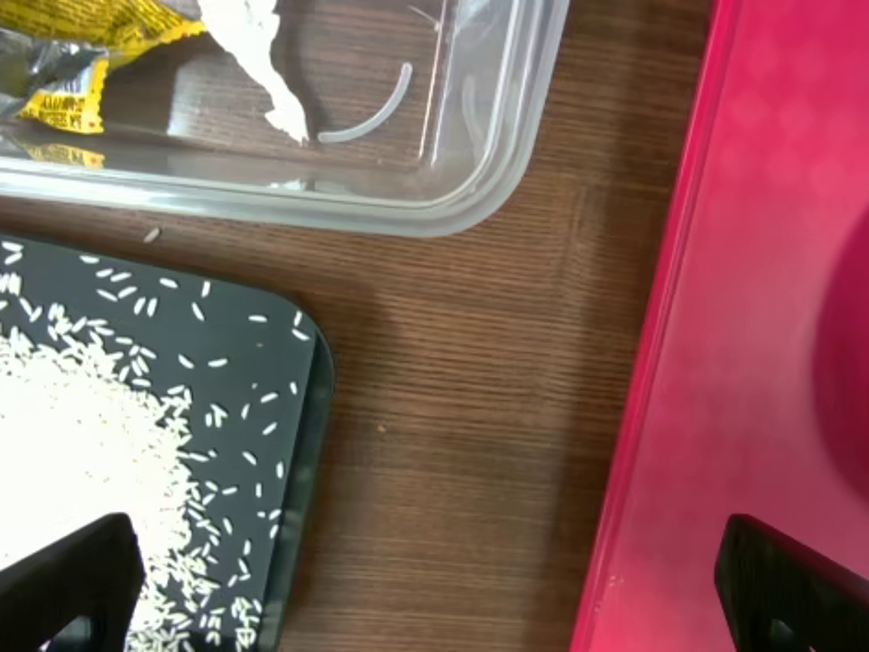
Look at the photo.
distance gripper fingertips→the red tray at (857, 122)? Reply in plain English. About 22.1cm straight-line.
